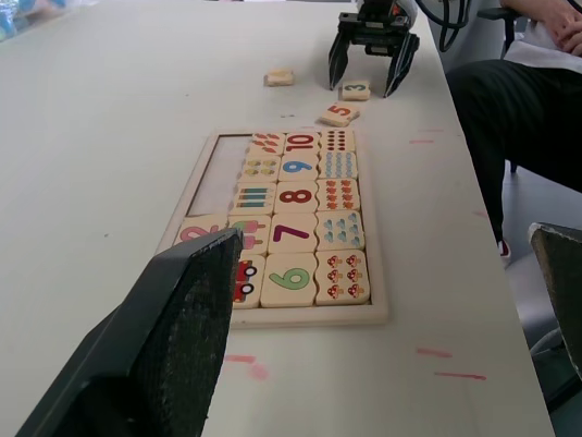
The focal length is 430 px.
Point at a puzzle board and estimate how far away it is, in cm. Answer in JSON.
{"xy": [291, 187], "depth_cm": 30.0}
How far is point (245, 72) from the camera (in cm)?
48.7
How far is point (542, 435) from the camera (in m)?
0.171
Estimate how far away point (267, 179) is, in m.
0.308
